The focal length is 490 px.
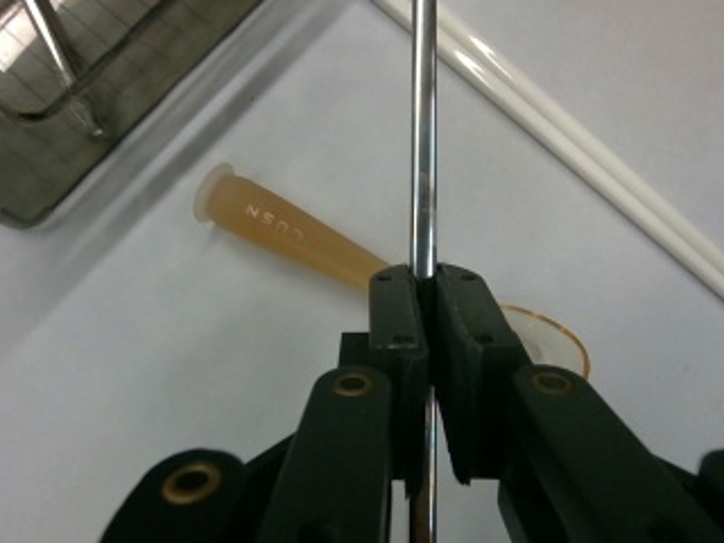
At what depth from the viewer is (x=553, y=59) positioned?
17.1 cm

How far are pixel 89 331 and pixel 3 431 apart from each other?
4.1 cm

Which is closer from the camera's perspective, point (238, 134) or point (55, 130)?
point (55, 130)

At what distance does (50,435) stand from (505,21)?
21.0cm

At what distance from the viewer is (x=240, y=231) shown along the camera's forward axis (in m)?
0.156

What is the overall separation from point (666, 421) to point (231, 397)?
0.136 meters

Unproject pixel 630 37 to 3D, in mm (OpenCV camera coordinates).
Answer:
(96, -84, 170)

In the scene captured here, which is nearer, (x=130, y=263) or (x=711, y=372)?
(x=711, y=372)

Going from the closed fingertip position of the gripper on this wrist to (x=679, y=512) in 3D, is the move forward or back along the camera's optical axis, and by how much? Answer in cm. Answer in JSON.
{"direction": "back", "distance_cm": 7.1}

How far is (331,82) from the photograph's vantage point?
0.177 meters

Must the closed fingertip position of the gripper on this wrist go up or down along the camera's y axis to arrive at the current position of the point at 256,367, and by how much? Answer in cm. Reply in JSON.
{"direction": "down", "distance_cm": 2.3}

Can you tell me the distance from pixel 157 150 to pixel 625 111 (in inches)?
6.49

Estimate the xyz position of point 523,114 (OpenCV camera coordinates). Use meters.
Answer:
(0.056, -0.055, 0.168)

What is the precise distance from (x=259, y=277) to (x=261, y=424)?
4.7 cm

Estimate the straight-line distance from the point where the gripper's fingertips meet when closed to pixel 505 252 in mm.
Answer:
59

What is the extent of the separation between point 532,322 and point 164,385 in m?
0.121

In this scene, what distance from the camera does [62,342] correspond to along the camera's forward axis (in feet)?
0.548

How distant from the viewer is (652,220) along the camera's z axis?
15.8cm

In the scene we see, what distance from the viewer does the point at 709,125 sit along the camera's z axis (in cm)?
16.2

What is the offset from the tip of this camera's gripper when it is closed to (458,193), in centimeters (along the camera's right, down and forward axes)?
(1.8, -3.4, 5.2)

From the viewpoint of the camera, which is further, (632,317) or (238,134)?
(238,134)

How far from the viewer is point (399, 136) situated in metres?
0.171

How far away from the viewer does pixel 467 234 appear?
16.3 centimetres

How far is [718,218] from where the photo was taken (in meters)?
0.156

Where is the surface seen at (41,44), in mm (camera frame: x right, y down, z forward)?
(-83, -59, 131)
